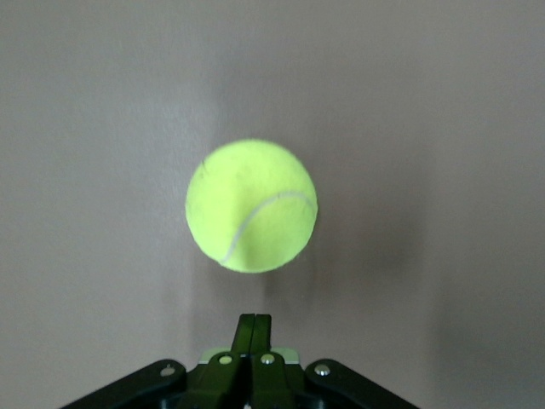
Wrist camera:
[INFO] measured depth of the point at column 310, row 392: 11 cm
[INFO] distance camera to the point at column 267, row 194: 14 cm
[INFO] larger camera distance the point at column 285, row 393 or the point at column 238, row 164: the point at column 238, row 164
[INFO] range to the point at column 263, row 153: 15 cm
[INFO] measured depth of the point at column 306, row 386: 11 cm
